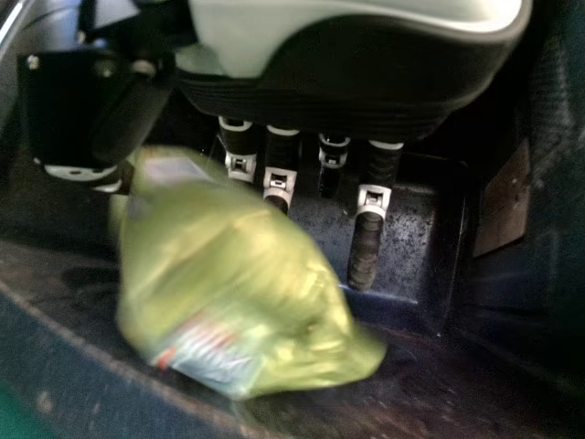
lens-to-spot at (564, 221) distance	9.9cm.
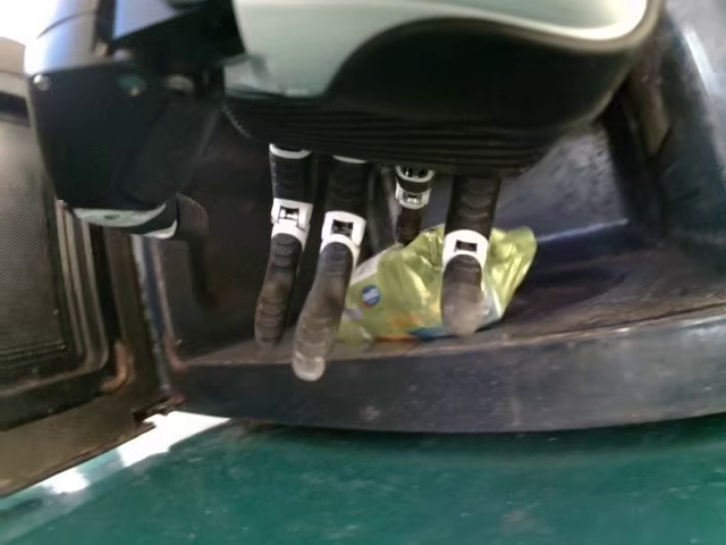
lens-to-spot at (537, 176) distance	38.4cm.
